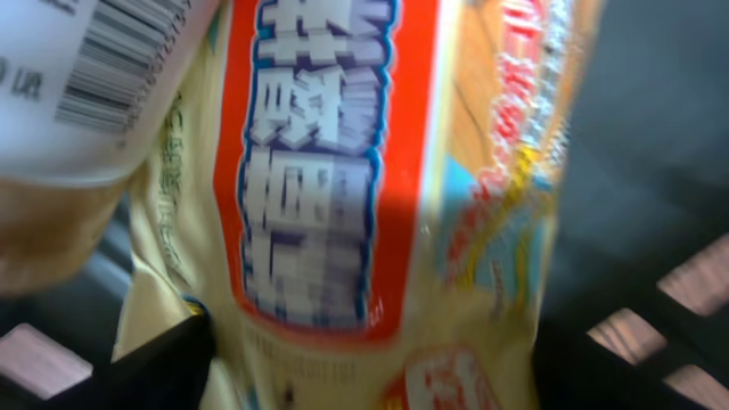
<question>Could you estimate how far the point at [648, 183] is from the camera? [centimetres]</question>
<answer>12.3 centimetres.</answer>
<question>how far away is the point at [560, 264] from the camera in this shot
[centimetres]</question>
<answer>13.1 centimetres.</answer>
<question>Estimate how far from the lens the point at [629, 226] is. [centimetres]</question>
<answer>12.6 centimetres.</answer>
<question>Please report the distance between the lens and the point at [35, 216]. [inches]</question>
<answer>2.7 inches.</answer>
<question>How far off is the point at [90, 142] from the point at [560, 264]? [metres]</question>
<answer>0.140 metres.</answer>
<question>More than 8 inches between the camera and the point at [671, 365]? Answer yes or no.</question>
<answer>No.</answer>
